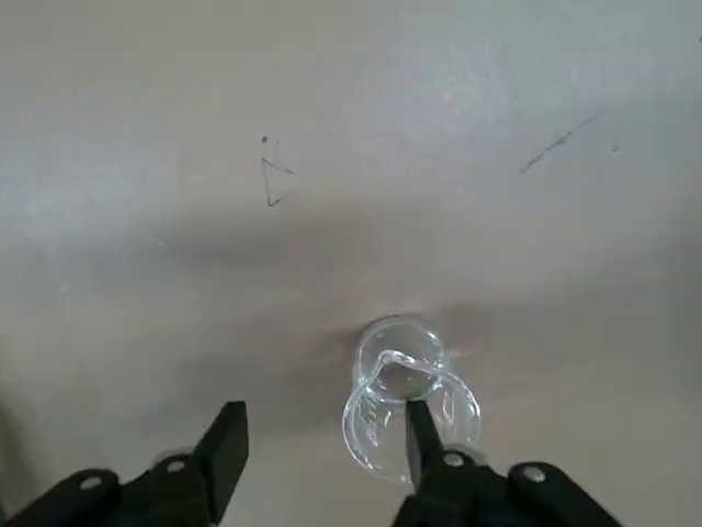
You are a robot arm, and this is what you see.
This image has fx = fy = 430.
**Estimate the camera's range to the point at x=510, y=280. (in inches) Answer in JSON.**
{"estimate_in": 7.9}

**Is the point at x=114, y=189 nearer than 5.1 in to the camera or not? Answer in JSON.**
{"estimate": false}

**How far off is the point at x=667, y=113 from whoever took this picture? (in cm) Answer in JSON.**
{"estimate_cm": 18.2}

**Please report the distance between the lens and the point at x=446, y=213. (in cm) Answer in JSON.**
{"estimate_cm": 19.5}

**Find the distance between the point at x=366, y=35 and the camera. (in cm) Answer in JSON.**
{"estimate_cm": 17.9}

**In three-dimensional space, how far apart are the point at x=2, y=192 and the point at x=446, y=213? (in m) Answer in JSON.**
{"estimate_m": 0.211}

